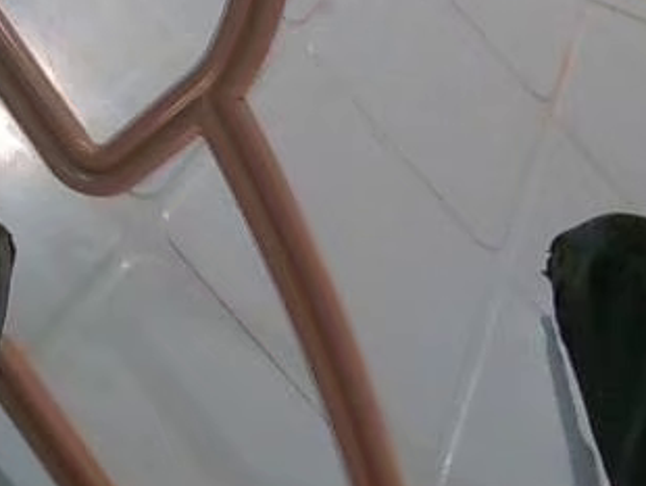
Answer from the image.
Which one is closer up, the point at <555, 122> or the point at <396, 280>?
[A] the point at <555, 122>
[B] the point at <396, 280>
[B]

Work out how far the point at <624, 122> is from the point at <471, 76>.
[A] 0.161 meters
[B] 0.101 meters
[B]

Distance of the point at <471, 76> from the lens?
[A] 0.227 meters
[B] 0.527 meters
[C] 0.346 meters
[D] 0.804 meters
[C]

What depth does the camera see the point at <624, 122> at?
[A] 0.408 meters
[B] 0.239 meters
[A]

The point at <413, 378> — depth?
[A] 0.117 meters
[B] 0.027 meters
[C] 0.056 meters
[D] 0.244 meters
[D]

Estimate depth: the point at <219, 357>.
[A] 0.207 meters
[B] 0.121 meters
[A]

